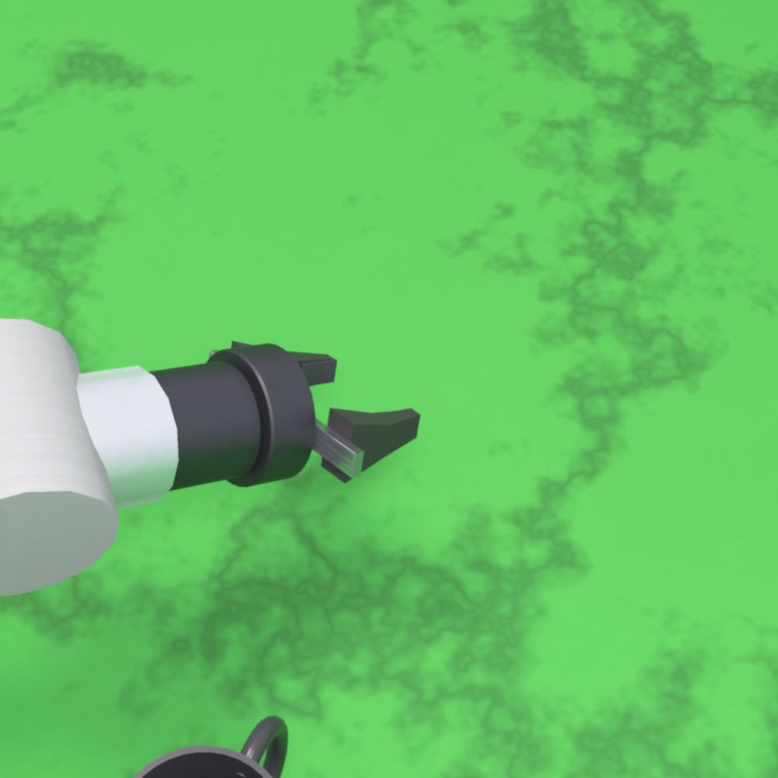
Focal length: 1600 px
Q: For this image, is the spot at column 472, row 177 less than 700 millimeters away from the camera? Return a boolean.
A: false
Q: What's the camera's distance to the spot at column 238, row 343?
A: 823 millimeters
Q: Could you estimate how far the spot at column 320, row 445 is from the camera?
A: 765 millimeters
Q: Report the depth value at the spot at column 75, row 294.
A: 983 millimeters
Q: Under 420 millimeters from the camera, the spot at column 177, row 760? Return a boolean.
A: false
